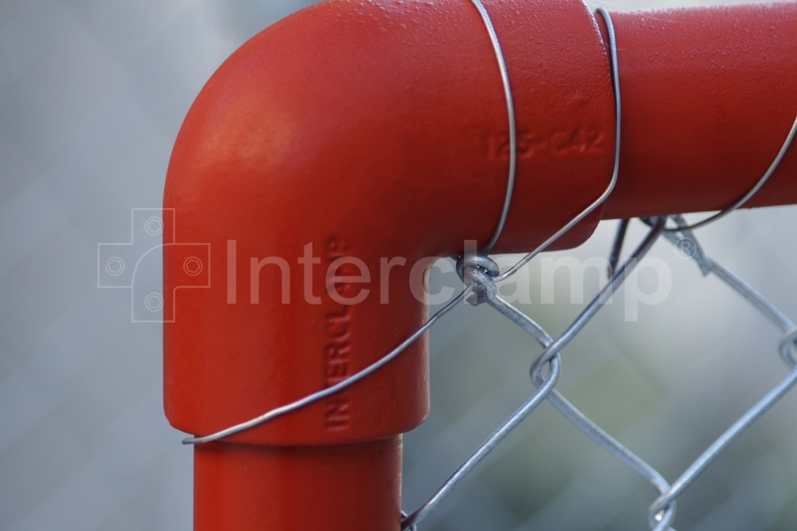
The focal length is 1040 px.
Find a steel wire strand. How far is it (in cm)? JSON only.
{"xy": [333, 387], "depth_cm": 19.7}
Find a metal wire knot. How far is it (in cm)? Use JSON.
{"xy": [478, 277], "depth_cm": 20.9}
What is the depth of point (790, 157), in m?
0.214
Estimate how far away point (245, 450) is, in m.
0.205
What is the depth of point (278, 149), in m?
0.192
